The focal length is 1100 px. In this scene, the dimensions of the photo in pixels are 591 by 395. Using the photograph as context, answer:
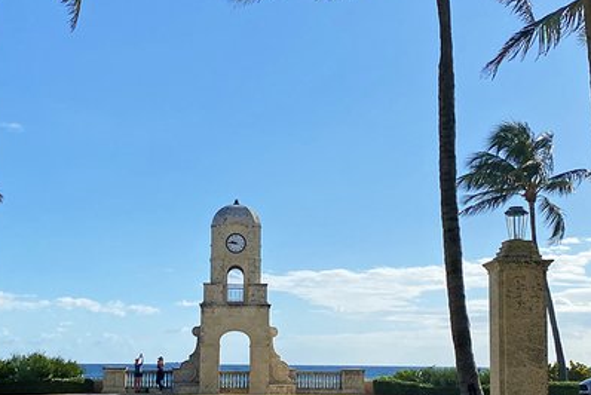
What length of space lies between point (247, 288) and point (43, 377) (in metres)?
9.21

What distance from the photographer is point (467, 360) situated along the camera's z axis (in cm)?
1916

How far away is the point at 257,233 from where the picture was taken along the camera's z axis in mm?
46330

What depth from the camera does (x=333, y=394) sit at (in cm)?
4612

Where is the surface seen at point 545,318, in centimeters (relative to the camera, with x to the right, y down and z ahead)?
(495, 239, 2206)

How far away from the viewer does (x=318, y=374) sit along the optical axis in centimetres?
4780

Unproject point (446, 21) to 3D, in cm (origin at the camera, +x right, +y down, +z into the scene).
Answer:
(276, -323, 2012)

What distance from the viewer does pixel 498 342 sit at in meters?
21.9

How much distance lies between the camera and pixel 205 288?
45.5 meters

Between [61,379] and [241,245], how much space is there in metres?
9.34

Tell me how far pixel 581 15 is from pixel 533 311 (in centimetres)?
591

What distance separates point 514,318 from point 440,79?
508 centimetres

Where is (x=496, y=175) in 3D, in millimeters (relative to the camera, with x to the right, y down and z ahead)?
(8537, -925, 46931)

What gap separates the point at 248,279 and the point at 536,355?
25046mm

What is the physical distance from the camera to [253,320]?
45.3 meters

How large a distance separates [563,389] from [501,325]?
2338cm

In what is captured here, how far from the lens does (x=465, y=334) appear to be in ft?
63.7

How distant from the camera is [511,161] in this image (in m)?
47.0
